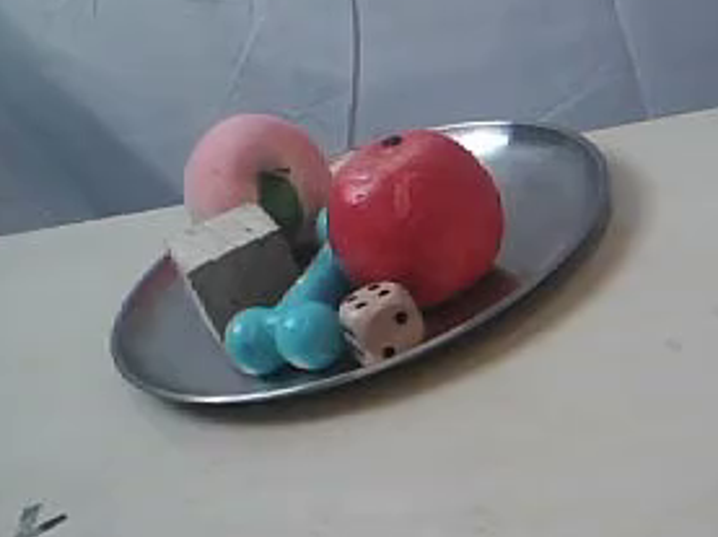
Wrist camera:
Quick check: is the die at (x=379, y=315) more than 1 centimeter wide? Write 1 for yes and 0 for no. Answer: 1
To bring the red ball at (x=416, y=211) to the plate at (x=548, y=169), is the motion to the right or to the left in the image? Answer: Right.
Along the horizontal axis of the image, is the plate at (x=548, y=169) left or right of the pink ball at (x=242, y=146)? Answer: Right.
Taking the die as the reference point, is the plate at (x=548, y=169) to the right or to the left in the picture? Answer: Right.
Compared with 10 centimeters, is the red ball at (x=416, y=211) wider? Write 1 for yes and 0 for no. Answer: 0
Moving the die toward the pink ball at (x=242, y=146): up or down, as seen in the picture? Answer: Up.
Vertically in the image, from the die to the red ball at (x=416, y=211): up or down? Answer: Up.
